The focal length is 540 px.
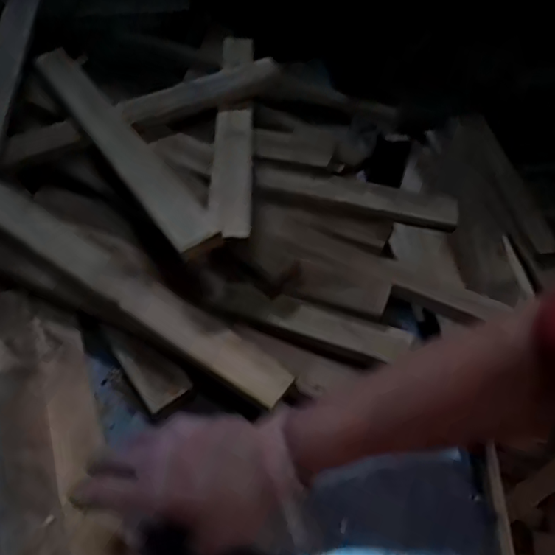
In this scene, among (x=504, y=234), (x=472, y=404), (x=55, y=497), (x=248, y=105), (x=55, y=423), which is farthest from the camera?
(x=504, y=234)

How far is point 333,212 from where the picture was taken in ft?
2.38

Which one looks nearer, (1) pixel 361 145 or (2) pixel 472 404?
(2) pixel 472 404

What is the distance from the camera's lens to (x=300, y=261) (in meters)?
0.67

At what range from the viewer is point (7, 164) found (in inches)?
29.39

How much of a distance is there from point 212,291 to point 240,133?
22.2cm

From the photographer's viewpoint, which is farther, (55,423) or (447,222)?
(447,222)

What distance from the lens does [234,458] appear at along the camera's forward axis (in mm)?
401

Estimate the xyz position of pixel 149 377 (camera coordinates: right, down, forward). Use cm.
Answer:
(-13.9, 10.8, 58.5)

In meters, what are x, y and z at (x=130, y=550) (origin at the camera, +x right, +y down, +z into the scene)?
(-0.130, 0.241, 0.480)

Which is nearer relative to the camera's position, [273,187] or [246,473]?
[246,473]

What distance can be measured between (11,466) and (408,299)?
1.531ft

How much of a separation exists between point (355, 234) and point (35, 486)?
1.516 feet

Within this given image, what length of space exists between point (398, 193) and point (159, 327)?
378 mm

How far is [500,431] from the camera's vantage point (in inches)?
14.93

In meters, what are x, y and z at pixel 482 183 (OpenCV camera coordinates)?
(0.432, -0.198, 1.128)

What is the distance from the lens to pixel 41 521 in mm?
482

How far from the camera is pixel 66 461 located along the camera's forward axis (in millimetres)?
524

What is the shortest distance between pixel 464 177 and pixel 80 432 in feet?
2.96

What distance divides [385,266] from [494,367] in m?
0.32

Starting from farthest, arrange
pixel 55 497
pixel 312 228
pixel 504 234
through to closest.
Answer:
pixel 504 234
pixel 312 228
pixel 55 497

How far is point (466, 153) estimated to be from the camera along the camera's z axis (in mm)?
1320

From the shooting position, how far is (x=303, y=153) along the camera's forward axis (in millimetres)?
756
